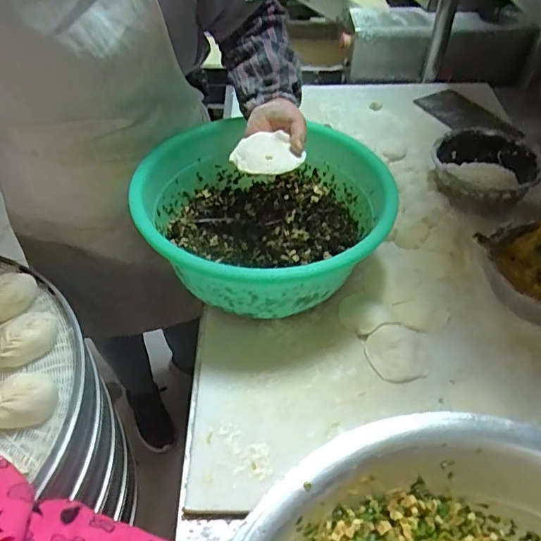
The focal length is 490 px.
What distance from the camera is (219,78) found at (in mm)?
1260

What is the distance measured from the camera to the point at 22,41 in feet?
1.815

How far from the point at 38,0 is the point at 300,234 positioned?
0.476 meters

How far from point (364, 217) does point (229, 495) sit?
1.441ft

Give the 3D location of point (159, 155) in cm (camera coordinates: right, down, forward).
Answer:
(-17.1, -17.8, 75.2)

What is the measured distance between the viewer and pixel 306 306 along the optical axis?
0.689 m

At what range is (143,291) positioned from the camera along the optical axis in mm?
980

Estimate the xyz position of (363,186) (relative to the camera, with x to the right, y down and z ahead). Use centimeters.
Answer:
(14.5, -13.2, 76.4)

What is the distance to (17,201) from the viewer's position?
0.780m

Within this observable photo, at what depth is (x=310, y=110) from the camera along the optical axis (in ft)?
3.454

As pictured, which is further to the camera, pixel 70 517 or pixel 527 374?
pixel 527 374

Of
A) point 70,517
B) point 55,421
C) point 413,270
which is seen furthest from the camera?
point 413,270

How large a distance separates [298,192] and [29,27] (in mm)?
446

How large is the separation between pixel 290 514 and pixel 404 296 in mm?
396

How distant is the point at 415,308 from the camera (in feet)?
2.367

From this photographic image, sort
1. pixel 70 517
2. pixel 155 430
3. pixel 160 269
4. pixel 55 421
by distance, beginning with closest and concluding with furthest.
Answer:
pixel 70 517 < pixel 55 421 < pixel 160 269 < pixel 155 430

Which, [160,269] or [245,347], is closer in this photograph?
[245,347]

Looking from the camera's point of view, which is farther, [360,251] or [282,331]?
[282,331]

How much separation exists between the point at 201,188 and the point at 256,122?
187 millimetres

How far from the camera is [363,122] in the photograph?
1.050 m

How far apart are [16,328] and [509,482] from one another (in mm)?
599

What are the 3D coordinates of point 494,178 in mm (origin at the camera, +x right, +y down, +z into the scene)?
(418, -171, 908)

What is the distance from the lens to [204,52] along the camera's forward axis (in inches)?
30.92
